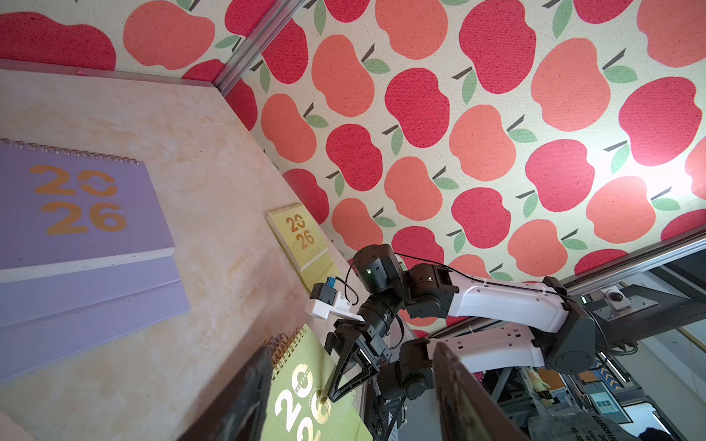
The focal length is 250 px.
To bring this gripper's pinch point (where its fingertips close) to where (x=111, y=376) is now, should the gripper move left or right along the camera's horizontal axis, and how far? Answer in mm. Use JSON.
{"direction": "left", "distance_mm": 229}

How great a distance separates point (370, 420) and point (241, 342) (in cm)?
31.9

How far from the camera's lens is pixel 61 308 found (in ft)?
0.763

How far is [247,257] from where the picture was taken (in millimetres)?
445

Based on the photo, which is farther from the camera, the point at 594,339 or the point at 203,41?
the point at 203,41

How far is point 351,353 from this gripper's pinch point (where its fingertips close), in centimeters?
27.9

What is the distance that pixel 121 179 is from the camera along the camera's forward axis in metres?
0.326

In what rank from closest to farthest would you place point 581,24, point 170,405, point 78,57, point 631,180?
point 170,405 < point 78,57 < point 581,24 < point 631,180

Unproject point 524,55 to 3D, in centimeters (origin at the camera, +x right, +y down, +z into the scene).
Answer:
(39.7, -33.8, 55.2)

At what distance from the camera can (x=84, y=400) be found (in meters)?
0.217

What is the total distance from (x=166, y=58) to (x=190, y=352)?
527 mm

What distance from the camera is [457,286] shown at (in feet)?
1.296

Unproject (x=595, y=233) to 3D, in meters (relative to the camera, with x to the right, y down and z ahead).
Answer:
(0.673, 0.046, 0.671)

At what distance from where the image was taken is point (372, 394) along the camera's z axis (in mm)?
533

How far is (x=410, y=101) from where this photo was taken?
0.629m

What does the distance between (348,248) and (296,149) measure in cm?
33.8

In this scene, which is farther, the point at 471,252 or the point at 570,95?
the point at 471,252

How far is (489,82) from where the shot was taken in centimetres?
58.3

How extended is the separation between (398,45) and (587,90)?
0.438m

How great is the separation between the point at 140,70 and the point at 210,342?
49.7 cm

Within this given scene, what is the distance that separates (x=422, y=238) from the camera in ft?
2.491

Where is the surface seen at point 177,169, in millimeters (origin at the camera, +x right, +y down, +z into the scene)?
(-288, -73, 417)

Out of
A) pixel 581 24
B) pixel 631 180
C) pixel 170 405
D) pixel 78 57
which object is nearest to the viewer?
pixel 170 405

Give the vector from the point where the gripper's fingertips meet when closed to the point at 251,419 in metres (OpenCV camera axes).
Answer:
(-0.031, 0.010, -0.017)

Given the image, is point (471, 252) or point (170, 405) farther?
point (471, 252)

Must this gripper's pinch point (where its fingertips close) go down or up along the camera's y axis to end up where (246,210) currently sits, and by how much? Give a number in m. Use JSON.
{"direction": "up", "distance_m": 0.060}

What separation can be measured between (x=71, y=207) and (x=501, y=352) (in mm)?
646
